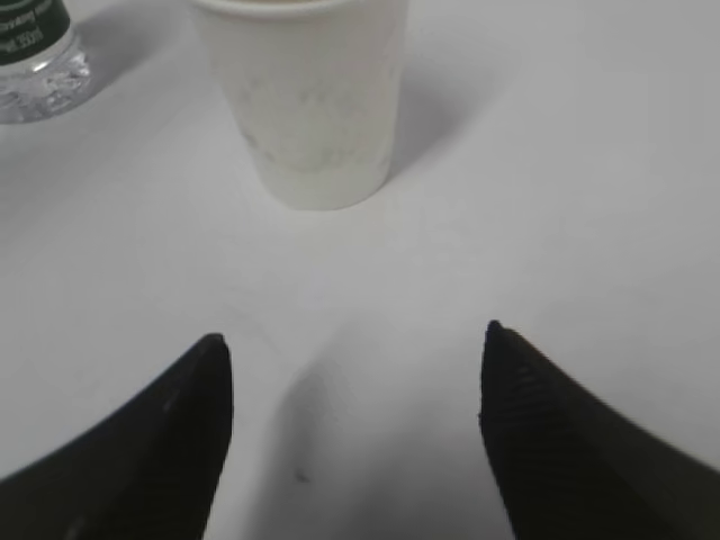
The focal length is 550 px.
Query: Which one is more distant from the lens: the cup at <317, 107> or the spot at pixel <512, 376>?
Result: The cup at <317, 107>
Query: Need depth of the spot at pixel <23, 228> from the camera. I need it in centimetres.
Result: 22.4 centimetres
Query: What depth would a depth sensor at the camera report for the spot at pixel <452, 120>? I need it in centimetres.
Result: 25.4 centimetres
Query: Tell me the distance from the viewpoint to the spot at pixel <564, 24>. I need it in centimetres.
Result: 29.9 centimetres
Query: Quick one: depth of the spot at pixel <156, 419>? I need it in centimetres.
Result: 8.4 centimetres
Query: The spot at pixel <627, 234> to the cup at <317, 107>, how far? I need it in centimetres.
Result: 12.6 centimetres
